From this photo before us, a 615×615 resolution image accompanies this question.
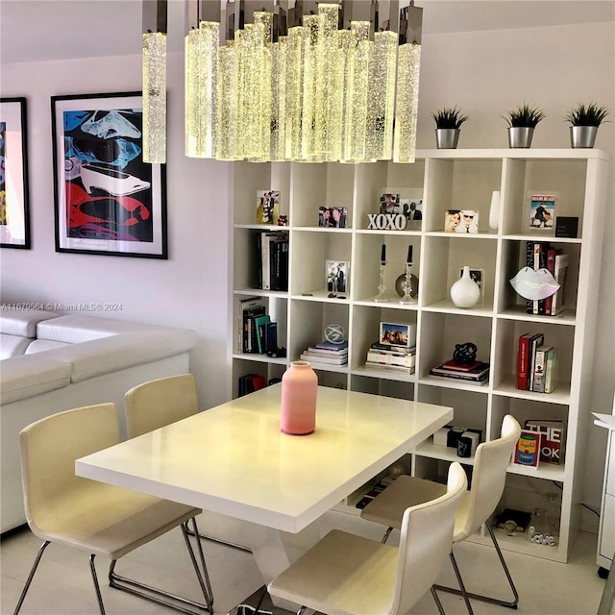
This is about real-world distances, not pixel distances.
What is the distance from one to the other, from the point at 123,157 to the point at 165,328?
43.1 inches

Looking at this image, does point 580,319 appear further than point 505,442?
Yes

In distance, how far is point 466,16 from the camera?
3273 mm

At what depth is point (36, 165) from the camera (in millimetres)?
4961

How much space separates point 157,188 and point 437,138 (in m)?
1.87

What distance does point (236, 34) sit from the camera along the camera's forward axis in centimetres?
206

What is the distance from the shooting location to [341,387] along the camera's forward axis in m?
3.99

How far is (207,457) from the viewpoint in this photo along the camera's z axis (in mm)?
2414

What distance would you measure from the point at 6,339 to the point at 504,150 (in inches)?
126

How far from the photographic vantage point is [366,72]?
203cm

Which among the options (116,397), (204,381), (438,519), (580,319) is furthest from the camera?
(204,381)

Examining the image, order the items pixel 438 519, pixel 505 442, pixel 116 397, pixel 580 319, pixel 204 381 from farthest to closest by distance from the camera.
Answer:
pixel 204 381
pixel 116 397
pixel 580 319
pixel 505 442
pixel 438 519

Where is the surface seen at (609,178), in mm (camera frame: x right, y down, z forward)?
(1362, -582, 3340)

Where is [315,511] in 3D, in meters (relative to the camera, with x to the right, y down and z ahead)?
(0.02, 0.57, 2.06)

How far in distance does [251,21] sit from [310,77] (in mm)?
229

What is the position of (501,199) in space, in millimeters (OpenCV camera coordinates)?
(850, -475, 3254)

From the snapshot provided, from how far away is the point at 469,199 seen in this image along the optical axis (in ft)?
12.1

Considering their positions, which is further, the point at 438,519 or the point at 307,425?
the point at 307,425

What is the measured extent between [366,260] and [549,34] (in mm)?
1342

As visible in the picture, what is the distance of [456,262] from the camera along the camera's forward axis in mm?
3762

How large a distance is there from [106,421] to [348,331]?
1.59 m

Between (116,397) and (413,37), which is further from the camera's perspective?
(116,397)

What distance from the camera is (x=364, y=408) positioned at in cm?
301
